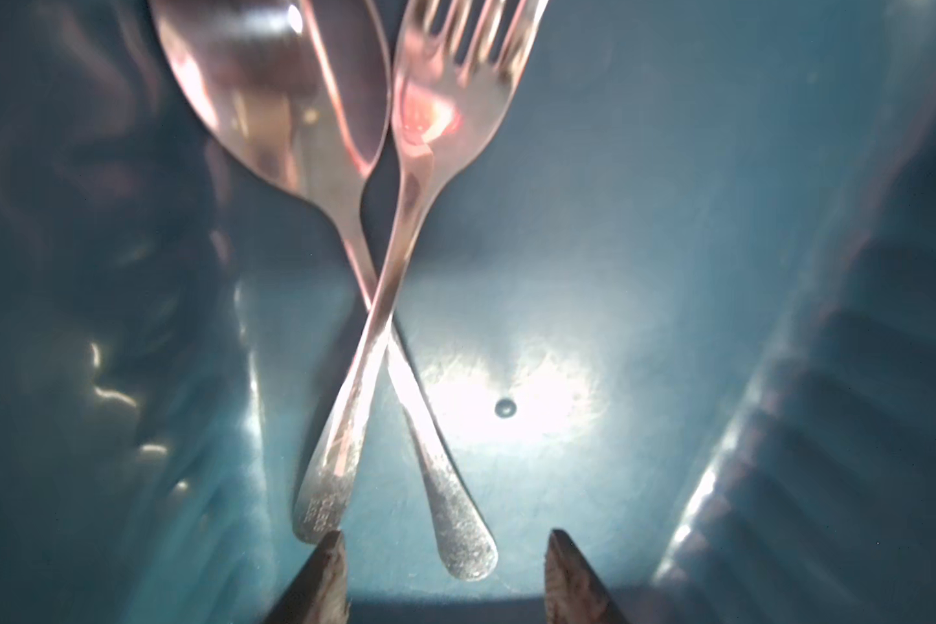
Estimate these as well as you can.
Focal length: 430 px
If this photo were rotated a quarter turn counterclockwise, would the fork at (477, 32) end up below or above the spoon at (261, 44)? Above
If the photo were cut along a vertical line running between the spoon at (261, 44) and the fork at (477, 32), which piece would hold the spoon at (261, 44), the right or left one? Left
